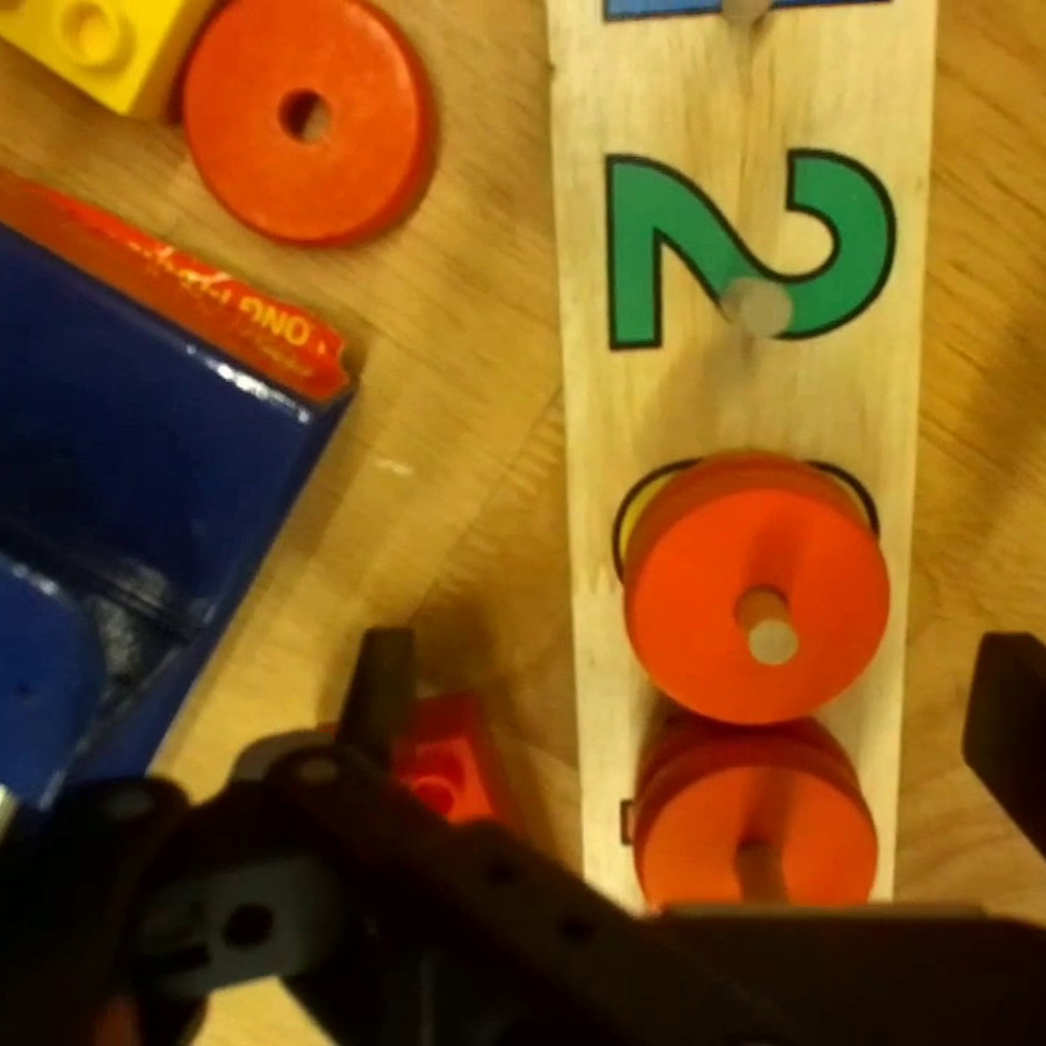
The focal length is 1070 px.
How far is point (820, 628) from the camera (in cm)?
15.0
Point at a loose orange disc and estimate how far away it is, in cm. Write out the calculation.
Location: (363, 122)
Edge pixels: (180, 123), (435, 123)
Span in pixels = 435 − 180 = 255 px
Physical span ≈ 3.7 cm
Distance = focal length × physical span / span in pixels = 1070 × 3.7 / 255 = 15.5 cm
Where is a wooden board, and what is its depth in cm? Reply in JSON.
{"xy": [638, 423], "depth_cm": 16.8}
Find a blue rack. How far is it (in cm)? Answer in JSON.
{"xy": [44, 334], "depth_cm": 14.4}
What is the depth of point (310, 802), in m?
0.110
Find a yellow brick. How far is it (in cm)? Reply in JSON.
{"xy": [109, 45], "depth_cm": 14.5}
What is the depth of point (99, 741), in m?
0.116
